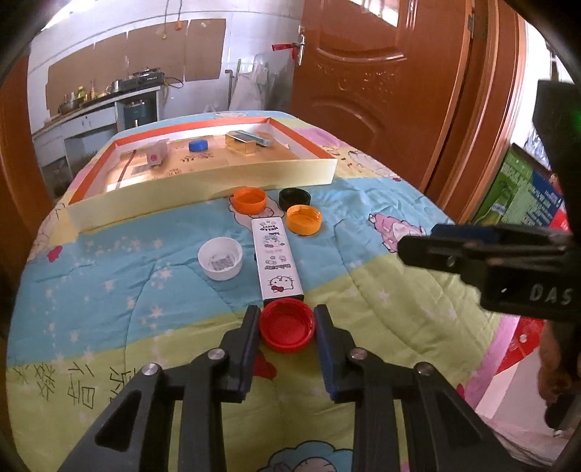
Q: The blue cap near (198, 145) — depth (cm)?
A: 28.5cm
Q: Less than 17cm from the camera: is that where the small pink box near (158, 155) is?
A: Nope
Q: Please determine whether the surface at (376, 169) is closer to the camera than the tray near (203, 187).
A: Nope
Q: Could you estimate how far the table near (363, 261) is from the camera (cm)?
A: 17.2cm
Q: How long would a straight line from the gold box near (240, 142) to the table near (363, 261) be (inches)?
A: 9.3in
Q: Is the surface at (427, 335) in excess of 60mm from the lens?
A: Yep
